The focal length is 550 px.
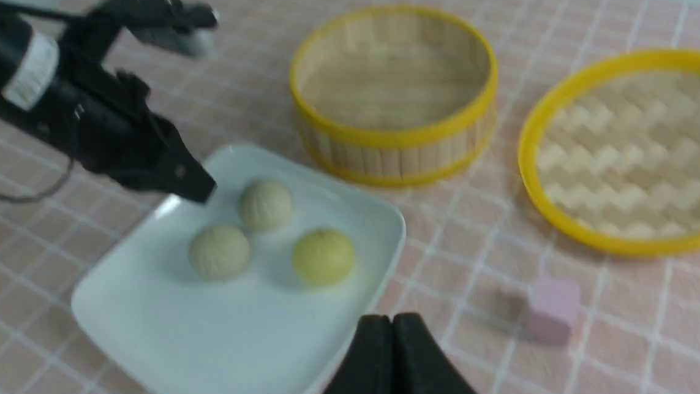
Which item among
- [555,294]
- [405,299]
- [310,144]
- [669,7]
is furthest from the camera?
[669,7]

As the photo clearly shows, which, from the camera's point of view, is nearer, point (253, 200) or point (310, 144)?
point (253, 200)

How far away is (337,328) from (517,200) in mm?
220

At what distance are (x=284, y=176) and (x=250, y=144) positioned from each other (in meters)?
0.052

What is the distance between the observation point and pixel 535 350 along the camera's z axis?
1.423ft

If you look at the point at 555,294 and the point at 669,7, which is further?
the point at 669,7

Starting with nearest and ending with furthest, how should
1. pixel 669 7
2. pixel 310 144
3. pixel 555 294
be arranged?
pixel 555 294 → pixel 310 144 → pixel 669 7

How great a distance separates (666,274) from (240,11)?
66.1 cm

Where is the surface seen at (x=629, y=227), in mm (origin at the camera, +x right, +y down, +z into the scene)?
(246, 27, 483)

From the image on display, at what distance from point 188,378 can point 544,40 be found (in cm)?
57.3

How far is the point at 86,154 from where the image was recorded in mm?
372

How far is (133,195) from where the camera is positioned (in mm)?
612

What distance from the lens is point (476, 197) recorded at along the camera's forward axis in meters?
0.549

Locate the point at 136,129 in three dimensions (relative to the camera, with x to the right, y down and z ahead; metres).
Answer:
(-0.144, -0.046, 0.384)

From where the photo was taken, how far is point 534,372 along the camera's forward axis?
42.2 centimetres

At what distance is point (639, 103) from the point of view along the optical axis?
545 millimetres

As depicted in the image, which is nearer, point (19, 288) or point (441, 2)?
point (19, 288)

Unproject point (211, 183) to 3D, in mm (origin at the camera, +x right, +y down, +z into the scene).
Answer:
(-112, -11, 454)

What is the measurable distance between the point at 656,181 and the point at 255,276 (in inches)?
14.88

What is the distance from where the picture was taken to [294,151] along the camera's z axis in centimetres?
62.1

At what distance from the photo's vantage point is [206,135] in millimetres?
660

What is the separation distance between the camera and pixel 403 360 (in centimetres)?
9.2

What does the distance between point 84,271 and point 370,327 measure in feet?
1.686
